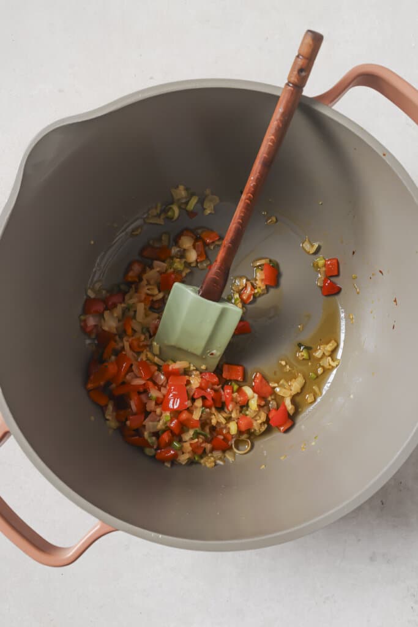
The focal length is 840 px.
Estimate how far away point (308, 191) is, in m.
0.57
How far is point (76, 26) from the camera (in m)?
0.59
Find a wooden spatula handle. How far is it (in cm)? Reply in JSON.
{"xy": [261, 164], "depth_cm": 50.5}
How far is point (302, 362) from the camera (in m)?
0.59
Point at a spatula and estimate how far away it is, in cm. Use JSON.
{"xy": [204, 307], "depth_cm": 54.7}
